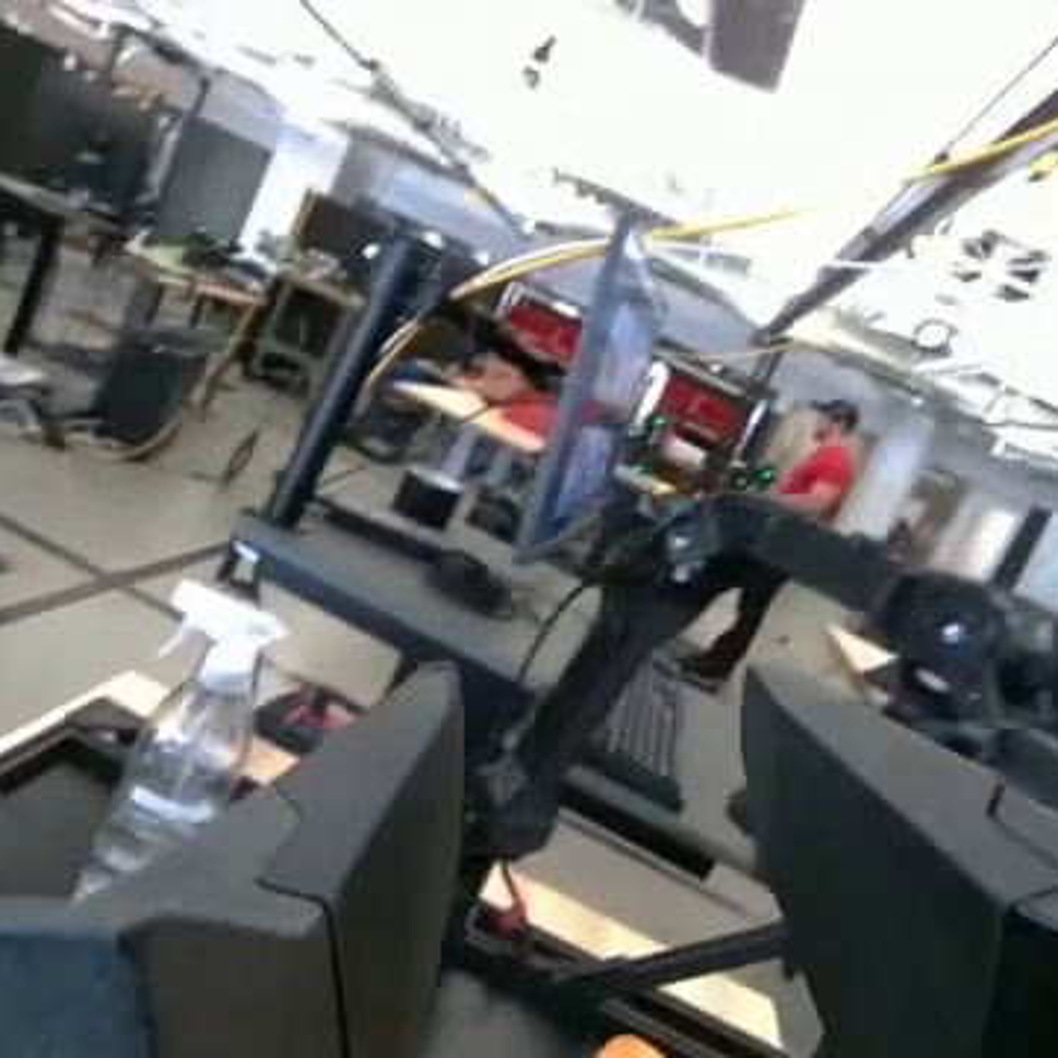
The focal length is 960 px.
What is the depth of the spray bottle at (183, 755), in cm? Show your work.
Physical size ≈ 6.7 cm
Edges: (140, 740), (235, 773)
Size in pixels = √((235 − 140)² + (773 − 740)²) = 101 px
Distance from the camera = focal length × physical size ÷ size in pixels = 960 × 6.7 ÷ 101 = 63.7 cm
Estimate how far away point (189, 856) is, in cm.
6.3
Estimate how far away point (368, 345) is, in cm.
121.3
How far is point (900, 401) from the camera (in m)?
5.179
